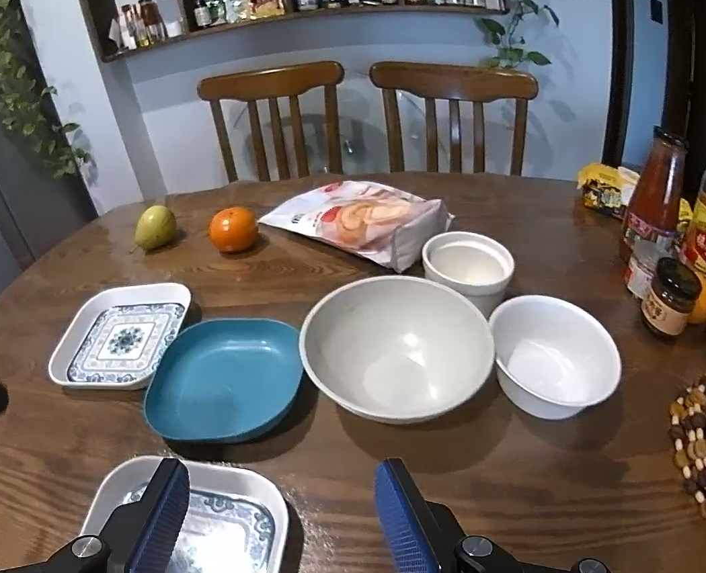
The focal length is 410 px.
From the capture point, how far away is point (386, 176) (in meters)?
0.676

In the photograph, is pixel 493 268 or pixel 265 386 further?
pixel 493 268

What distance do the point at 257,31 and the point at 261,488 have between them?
139.9cm

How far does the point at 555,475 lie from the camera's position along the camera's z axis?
0.259m

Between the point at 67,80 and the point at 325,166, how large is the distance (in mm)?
984

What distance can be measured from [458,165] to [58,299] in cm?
102.5

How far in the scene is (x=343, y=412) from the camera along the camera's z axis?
0.314 m

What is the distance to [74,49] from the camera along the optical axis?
0.998 m

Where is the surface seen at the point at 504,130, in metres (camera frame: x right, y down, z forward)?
(0.567, -0.584, 1.386)

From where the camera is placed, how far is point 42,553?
201 mm

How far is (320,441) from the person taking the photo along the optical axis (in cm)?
29.4

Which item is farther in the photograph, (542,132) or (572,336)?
(542,132)

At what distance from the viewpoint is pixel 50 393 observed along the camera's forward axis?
13.24 inches

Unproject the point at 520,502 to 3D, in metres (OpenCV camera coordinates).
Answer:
(0.123, 0.143, 0.245)

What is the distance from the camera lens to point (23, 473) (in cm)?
25.8

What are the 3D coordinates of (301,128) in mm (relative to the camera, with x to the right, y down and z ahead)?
(-142, -494, 1218)

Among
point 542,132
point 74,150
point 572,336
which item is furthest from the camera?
point 542,132

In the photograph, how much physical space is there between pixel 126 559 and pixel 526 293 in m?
0.435

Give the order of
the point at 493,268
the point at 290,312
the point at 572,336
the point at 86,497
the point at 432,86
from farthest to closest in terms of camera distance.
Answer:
the point at 432,86
the point at 290,312
the point at 493,268
the point at 572,336
the point at 86,497

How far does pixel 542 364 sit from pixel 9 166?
146.7 centimetres

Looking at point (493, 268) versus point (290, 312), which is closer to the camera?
point (493, 268)

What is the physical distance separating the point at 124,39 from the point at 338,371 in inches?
55.17

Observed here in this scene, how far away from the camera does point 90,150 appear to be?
48.72 inches
